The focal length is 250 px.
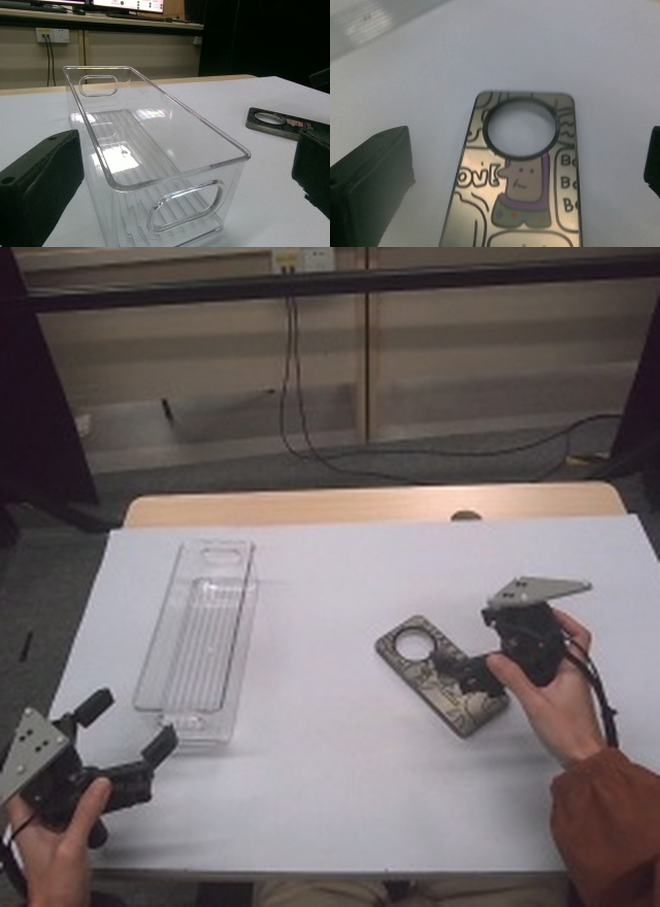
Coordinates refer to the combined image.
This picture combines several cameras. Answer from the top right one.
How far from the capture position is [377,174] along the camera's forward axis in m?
0.064

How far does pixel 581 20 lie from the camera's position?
0.266 m

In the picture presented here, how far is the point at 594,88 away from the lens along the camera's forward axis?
209 millimetres

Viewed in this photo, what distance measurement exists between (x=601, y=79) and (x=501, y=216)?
14.6 centimetres

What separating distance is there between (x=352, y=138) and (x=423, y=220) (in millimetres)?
98

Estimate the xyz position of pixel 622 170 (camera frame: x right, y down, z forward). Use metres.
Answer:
(0.086, 0.031, 0.165)

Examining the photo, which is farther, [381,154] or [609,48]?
[609,48]

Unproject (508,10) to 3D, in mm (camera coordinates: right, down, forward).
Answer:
(16, -135, 295)

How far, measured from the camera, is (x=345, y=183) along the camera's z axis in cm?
5.5

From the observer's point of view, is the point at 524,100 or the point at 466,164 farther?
the point at 524,100

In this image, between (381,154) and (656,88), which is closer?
(381,154)

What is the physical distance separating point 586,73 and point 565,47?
0.041m

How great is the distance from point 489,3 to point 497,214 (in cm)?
26.0

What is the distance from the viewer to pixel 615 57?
0.745ft

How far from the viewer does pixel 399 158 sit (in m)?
0.075

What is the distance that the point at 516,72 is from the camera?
232mm

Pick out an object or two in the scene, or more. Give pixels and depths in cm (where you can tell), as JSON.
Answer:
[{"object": "clear bin", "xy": [349, 20]}, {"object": "plate", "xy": [522, 176], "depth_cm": 15.9}]

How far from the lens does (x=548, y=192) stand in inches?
5.93
